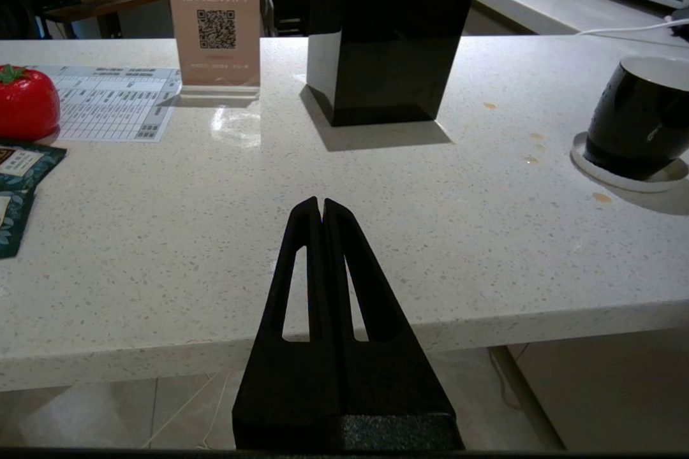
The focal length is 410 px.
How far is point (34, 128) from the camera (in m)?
0.431
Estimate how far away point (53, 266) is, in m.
0.313
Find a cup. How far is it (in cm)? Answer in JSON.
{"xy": [638, 115], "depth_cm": 37.5}
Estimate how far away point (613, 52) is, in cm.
71.1
